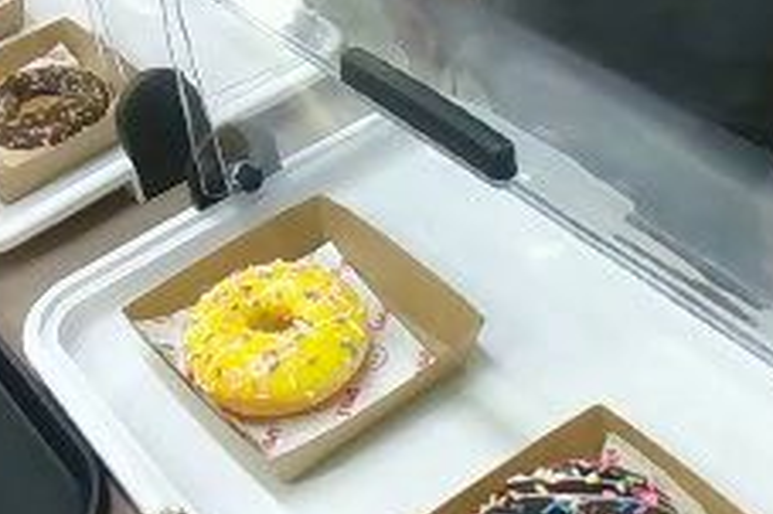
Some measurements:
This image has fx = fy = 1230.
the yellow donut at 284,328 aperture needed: 0.088 meters
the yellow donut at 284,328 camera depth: 0.602 meters
